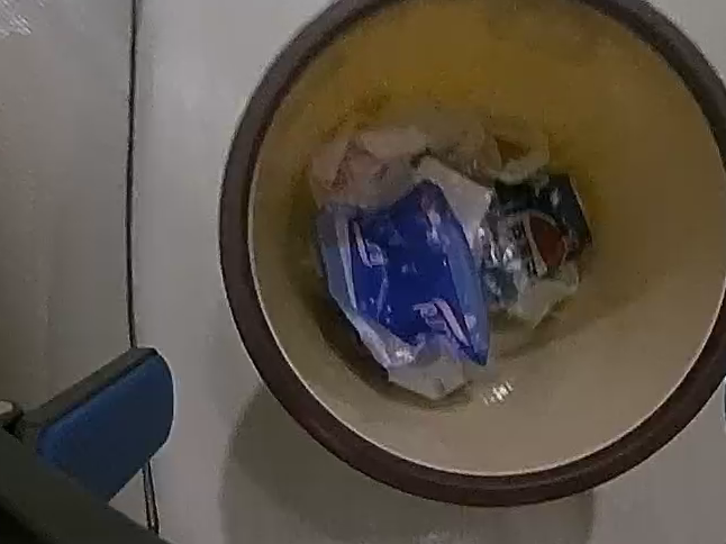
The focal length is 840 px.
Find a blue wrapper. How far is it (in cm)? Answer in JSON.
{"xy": [404, 277], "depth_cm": 48.8}
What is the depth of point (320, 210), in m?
0.49
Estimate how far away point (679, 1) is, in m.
0.67
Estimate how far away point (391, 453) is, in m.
0.34
